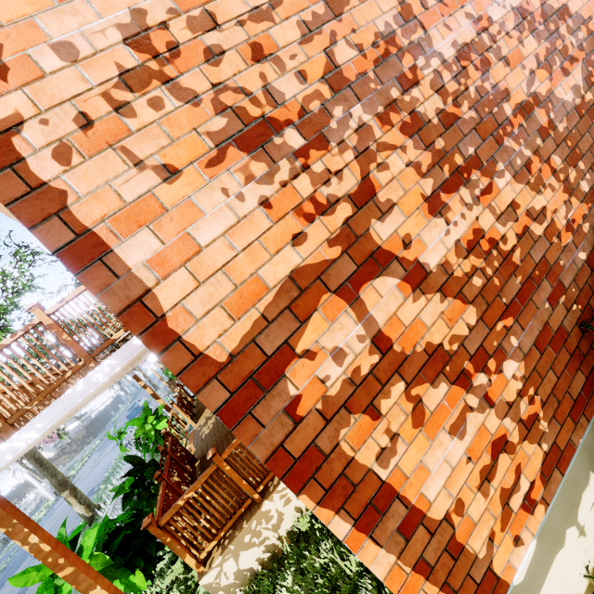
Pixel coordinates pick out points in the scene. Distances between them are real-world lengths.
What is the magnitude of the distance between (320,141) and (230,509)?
15.9 ft

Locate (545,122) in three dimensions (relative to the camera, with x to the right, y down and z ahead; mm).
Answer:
(2109, -1486, 2523)

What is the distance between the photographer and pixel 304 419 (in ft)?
5.20

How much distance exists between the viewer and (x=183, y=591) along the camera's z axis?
16.8ft

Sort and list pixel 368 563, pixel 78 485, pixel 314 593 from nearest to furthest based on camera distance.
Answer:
1. pixel 368 563
2. pixel 314 593
3. pixel 78 485

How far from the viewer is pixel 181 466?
20.5 ft

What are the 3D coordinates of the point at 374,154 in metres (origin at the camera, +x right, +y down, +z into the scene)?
(0.49, -0.91, 1.89)

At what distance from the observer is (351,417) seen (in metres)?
1.68

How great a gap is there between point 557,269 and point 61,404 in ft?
17.4

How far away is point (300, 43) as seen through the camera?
1778 mm

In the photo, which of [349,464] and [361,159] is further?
[361,159]

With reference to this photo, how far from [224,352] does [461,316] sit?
1.58m

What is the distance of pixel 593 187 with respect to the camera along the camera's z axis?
2680 millimetres

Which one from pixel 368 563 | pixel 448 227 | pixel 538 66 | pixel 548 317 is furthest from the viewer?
pixel 538 66

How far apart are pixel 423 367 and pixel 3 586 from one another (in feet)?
78.5

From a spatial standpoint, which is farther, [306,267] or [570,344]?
[570,344]

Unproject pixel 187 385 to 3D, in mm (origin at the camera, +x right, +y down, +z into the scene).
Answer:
(-520, 419, 1404)

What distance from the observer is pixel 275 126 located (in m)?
1.68

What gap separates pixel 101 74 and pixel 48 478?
1680 centimetres

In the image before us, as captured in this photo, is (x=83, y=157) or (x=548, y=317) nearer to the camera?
(x=83, y=157)

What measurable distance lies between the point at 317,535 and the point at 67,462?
57.2 m

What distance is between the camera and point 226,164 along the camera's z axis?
1562 mm

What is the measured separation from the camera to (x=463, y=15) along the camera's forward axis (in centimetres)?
229
